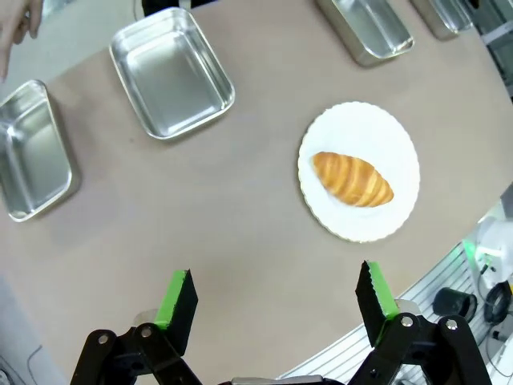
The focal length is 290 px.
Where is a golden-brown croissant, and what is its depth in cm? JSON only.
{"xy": [348, 176], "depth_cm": 39.9}
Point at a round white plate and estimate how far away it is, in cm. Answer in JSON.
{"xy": [355, 128], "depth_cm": 43.8}
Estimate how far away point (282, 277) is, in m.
0.420
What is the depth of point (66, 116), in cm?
37.1
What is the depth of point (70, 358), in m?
0.355
